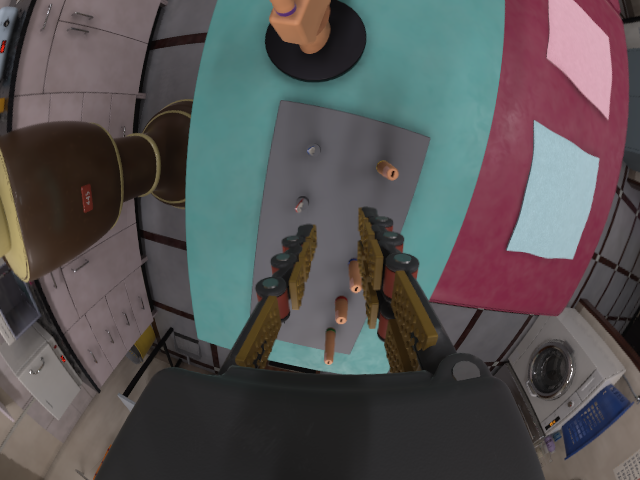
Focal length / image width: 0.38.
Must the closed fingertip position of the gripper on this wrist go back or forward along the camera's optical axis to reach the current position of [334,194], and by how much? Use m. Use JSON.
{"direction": "forward", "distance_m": 0.168}

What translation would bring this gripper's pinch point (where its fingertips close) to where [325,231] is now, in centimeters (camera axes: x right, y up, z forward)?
(-0.4, 1.7, 19.1)

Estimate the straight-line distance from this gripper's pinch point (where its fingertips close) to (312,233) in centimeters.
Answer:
1.9

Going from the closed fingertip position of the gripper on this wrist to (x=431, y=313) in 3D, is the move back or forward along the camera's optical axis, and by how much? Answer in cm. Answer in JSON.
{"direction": "back", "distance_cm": 9.9}

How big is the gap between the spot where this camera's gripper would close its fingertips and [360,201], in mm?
184

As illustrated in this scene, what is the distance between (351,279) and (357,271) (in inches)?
0.78

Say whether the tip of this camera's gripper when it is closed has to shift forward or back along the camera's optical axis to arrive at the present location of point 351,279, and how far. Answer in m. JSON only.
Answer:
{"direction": "forward", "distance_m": 0.154}

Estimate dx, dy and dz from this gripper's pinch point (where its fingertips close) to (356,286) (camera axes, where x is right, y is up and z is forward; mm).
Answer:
(35, -55, 141)

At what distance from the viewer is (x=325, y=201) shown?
1.119ft

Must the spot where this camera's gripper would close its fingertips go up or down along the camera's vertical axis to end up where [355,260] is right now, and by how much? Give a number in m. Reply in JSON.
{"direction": "down", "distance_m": 0.026}

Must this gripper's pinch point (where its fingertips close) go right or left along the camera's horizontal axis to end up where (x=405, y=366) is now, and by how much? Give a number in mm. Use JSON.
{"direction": "right", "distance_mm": 20}

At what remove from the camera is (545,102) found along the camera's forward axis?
12.27 inches

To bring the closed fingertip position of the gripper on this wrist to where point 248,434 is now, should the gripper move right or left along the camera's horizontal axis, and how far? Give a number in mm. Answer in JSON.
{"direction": "left", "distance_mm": 25}

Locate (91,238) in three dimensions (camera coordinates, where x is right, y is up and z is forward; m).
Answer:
(-0.569, 0.004, 0.427)

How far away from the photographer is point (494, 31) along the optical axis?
0.693 ft

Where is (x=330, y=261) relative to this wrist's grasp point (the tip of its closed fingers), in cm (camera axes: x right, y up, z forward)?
(0.5, -2.9, 21.0)

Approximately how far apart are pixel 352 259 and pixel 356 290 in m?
0.064

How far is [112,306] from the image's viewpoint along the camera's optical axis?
105.0 centimetres

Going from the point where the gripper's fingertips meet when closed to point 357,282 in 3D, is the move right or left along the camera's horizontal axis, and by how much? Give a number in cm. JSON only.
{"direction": "right", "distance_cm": 3.7}
